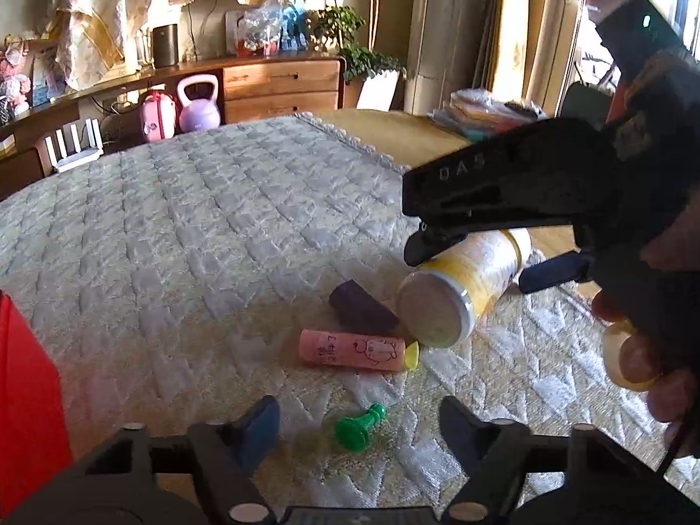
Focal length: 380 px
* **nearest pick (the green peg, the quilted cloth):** The green peg
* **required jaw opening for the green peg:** 14 millimeters
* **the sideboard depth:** 1330 millimeters
